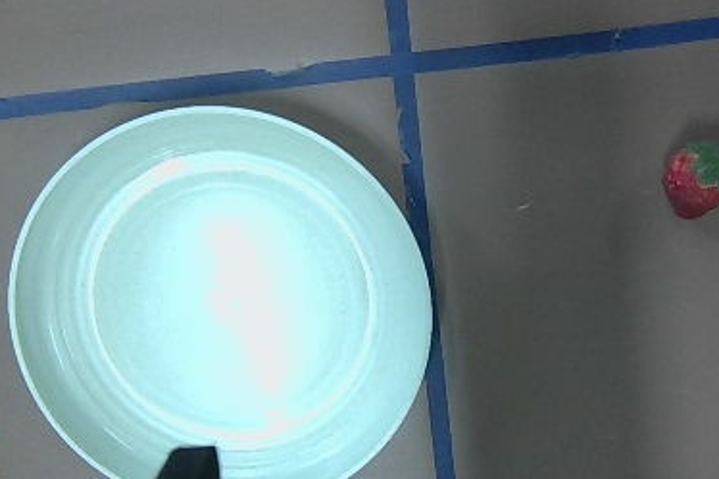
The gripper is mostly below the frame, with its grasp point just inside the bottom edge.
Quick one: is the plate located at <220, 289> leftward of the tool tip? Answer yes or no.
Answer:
yes
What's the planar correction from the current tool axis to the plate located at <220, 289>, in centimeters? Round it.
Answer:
left 12, down 4
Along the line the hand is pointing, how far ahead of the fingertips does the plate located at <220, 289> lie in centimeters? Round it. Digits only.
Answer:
27
